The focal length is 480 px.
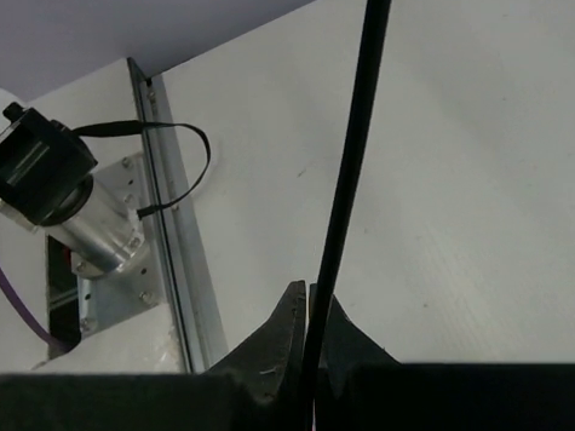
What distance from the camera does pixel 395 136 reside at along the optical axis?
1.508 feet

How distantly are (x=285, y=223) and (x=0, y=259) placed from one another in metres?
0.324

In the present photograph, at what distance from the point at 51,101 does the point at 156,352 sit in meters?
0.423

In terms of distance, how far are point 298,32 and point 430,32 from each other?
0.162m

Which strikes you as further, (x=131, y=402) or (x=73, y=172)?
(x=73, y=172)

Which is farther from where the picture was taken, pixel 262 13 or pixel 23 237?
pixel 262 13

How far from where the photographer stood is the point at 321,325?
0.109 metres

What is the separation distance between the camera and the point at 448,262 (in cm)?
37.5

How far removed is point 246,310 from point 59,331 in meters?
0.186

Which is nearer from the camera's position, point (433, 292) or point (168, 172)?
point (433, 292)

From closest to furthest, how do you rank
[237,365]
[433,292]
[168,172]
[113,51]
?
[237,365], [433,292], [168,172], [113,51]

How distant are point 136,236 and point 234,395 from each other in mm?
449

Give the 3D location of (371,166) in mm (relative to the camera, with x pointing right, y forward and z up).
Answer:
(79, 449, 46)

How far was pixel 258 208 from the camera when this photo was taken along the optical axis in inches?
18.25

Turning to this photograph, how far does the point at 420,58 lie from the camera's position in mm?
504

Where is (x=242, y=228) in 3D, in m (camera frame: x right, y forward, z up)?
(-0.042, 0.458, -0.012)

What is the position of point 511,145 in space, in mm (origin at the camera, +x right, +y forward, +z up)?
(200, 413, 62)

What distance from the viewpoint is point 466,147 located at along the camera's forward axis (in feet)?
1.402

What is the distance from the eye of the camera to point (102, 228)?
1.428 ft

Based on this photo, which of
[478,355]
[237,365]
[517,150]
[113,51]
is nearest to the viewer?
[237,365]

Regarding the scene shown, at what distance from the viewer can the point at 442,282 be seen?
0.368m

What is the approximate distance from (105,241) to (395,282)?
0.862ft

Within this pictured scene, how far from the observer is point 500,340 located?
0.332 metres
